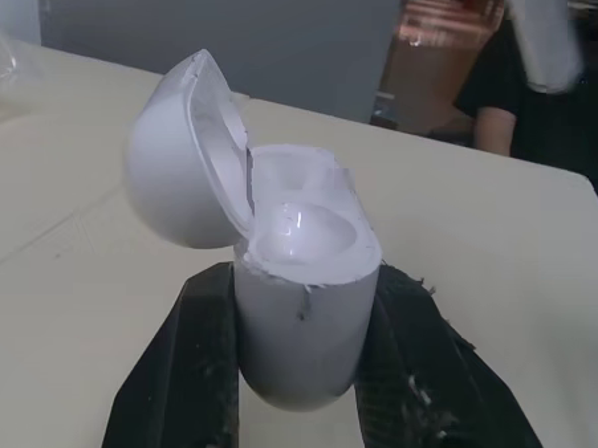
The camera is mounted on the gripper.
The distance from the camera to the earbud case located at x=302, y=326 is 69mm.
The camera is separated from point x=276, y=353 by 72mm.
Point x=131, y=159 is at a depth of 70mm.
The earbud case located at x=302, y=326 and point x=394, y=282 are 18mm apart.
